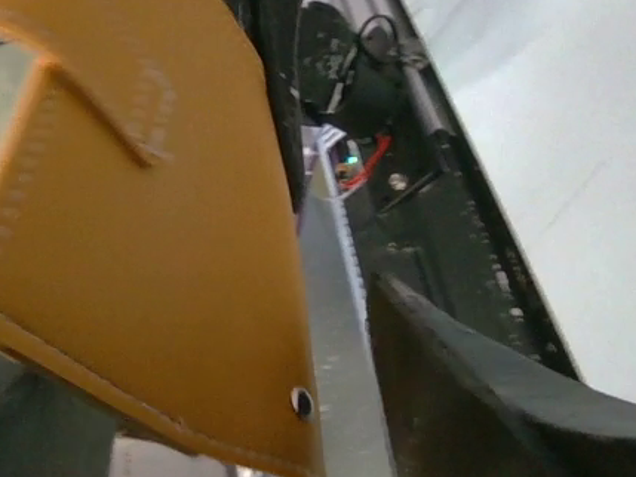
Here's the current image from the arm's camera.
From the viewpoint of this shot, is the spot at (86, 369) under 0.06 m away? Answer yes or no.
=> no
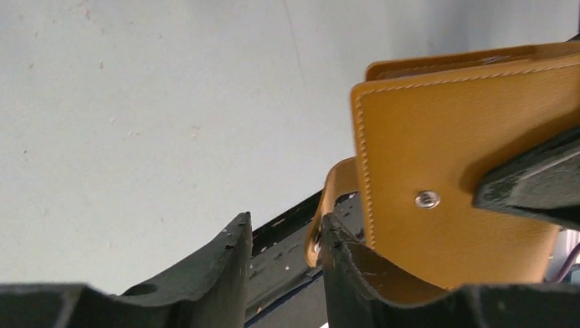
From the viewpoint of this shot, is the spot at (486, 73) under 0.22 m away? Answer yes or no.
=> yes
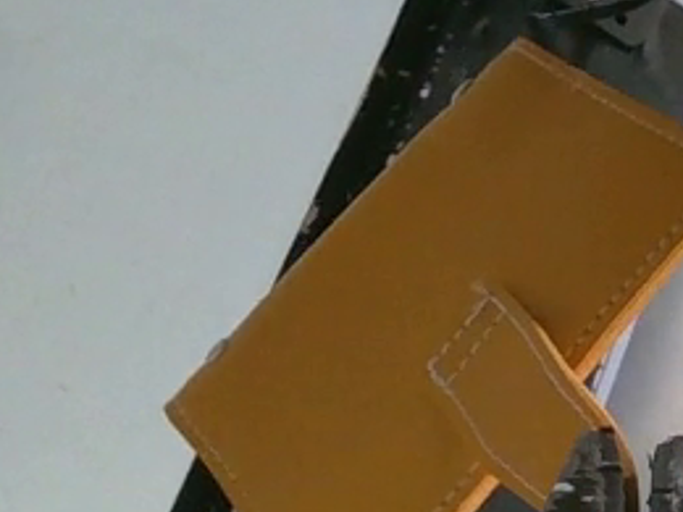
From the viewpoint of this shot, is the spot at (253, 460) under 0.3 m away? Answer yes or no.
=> yes
